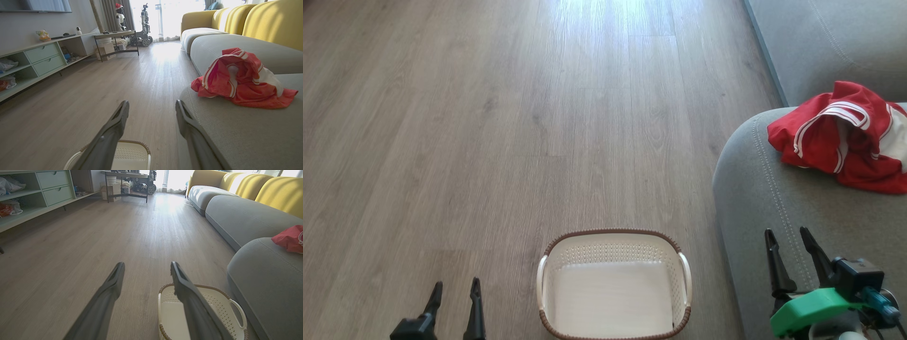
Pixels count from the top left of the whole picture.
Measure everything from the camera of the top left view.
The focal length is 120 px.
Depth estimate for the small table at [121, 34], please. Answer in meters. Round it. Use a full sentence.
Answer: The small table at [121, 34] lies at roughly 2.2 meters from the camera.
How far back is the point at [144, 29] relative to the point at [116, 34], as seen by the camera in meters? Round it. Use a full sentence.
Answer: Relative to the point at [116, 34], the point at [144, 29] is further back by 1.0 meters.
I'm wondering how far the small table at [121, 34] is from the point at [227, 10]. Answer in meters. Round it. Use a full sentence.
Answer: A string stretched from the point at [227, 10] to the small table at [121, 34] would measure 1.8 meters.
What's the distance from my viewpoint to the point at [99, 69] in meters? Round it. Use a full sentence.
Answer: Looking through the camera, the point at [99, 69] is about 2.0 meters away.
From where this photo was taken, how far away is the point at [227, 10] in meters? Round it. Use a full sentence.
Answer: The point at [227, 10] has a depth from the camera of 1.8 meters.
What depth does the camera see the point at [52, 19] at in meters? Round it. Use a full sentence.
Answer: Looking through the camera, the point at [52, 19] is about 1.9 meters away.
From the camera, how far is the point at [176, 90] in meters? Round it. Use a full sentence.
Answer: From the viewpoint of this photo, the point at [176, 90] is 1.1 meters away.
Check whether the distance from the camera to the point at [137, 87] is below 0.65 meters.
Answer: No.
